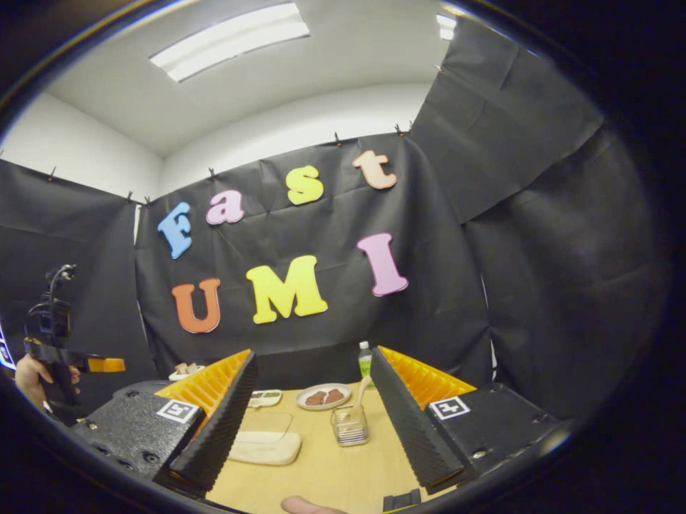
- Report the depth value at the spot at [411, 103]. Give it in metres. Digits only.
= 1.693
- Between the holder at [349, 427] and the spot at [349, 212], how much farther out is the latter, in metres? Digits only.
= 0.731
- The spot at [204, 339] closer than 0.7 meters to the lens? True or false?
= false
